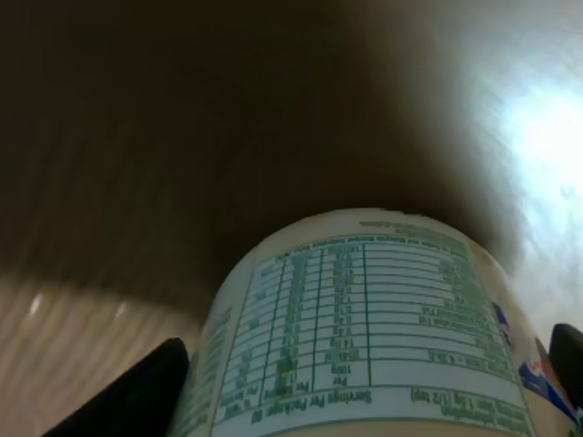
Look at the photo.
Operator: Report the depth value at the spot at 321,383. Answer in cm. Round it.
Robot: 7
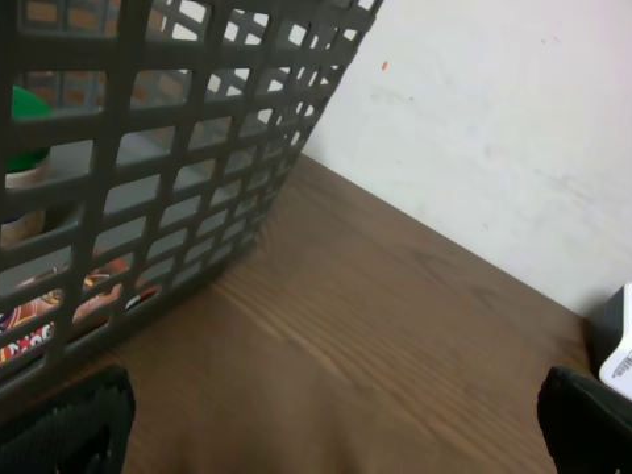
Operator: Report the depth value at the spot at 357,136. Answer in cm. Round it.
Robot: 61
